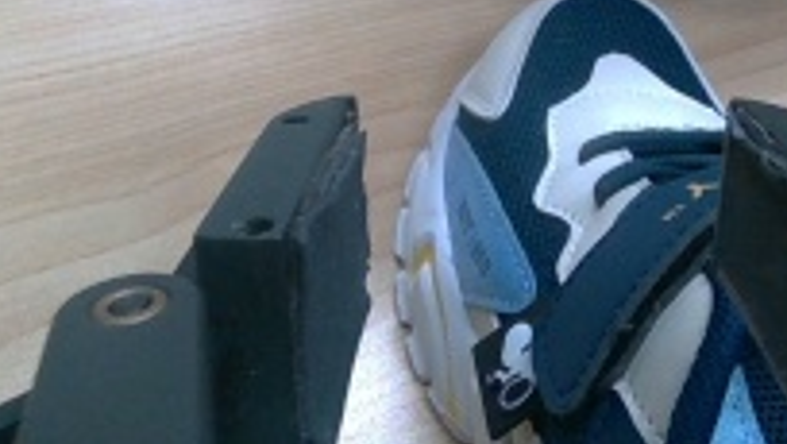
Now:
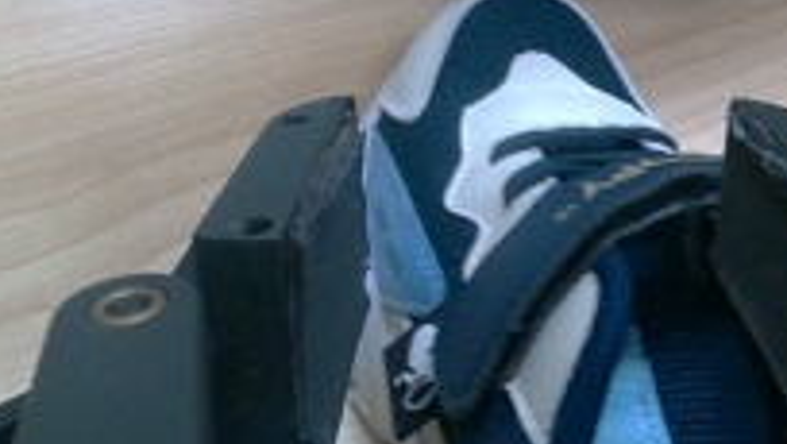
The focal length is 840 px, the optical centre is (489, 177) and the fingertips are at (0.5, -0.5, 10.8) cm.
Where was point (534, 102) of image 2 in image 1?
[618, 103]
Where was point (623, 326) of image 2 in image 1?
[741, 326]
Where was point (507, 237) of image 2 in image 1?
[606, 236]
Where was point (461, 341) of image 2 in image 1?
[562, 340]
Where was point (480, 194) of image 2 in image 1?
[570, 194]
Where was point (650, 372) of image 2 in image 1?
[743, 375]
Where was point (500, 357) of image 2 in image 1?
[608, 356]
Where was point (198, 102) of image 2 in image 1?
[276, 95]
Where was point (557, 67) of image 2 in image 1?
[640, 70]
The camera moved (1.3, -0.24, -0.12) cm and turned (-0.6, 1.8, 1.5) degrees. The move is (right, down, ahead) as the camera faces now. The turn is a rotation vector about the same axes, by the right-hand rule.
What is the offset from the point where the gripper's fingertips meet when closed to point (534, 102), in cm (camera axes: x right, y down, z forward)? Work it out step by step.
Match in image 1: (618, 103)
Lens distortion: small
With the camera's turn undone = (618, 103) rotated by (0.6, -1.8, -1.5) degrees = (589, 91)
Shift in x = 589 - 534 = 55 px
Pixels from centre = 589 - 489 = 100 px
Depth = (focal length · move right - pixels from centre · move ahead) / shift = (840 · 1.3 - 100 · (-0.12)) / 55 = (1092 - (-12)) / 55 = 1104 / 55 = 20.1 cm
Right of the camera = (x - centre x) · depth / focal length = (534 - 489) · 20.1 / 840 = 1.1 cm
Down from the camera = (y - centre y) · depth / focal length = (102 - 177) · 20.1 / 840 = -1.8 cm
From the fingertips = (right, down, depth) - fingertips = (1.1, -1.8, 20.1) - (0.5, -0.5, 10.8) = (0.6, -1.3, 9.3) cm
Would the fingertips close on that exact spot? no
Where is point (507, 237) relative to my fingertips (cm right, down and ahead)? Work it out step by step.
Match in image 1: (606, 236)
Lens distortion: small
With the camera's turn undone = (606, 236) rotated by (0.6, -1.8, -1.5) degrees = (581, 224)
Shift in x = 581 - 507 = 74 px
Pixels from centre = 581 - 489 = 92 px
Depth = (focal length · move right - pixels from centre · move ahead) / shift = (840 · 1.3 - 92 · (-0.12)) / 74 = (1092 - (-11.04)) / 74 = 1103.04 / 74 = 14.9 cm
Right of the camera = (x - centre x) · depth / focal length = (507 - 489) · 14.9 / 840 = 0.3 cm
Down from the camera = (y - centre y) · depth / focal length = (237 - 177) · 14.9 / 840 = 1.1 cm
From the fingertips = (right, down, depth) - fingertips = (0.3, 1.1, 14.9) - (0.5, -0.5, 10.8) = (-0.2, 1.6, 4.1) cm
Would the fingertips close on that exact spot? no
